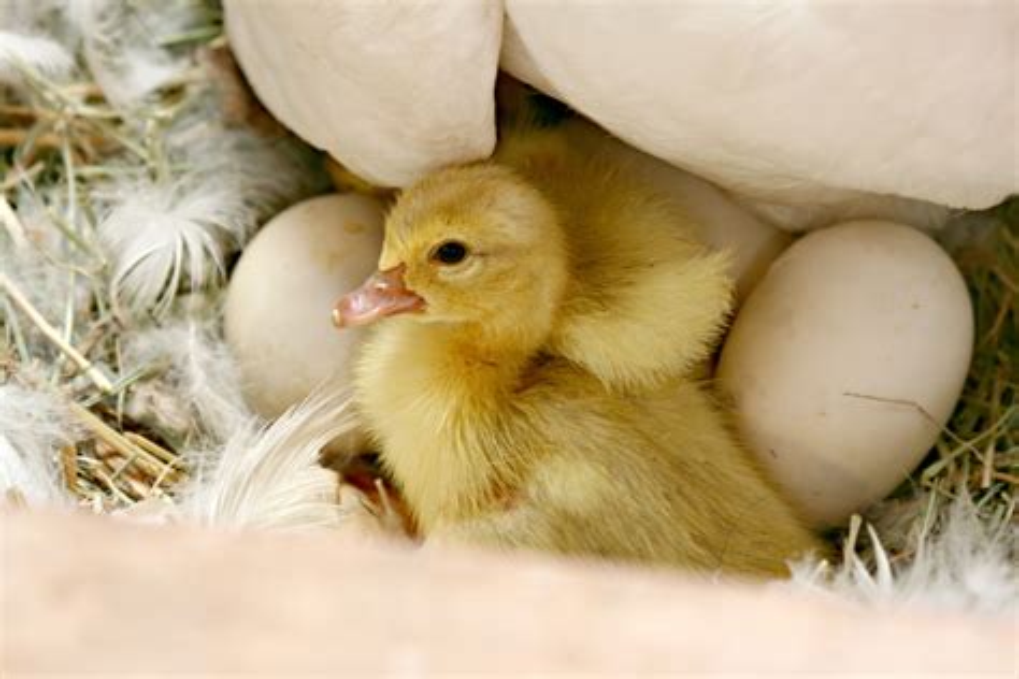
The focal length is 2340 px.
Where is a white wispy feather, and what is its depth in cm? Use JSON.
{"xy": [194, 213], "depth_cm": 57.2}
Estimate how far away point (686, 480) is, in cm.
49.2
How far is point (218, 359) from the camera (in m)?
0.548
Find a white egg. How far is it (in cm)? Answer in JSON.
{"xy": [850, 362], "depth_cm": 50.3}
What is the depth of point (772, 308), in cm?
51.3
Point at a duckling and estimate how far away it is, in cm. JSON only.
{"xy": [557, 370], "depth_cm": 50.3}
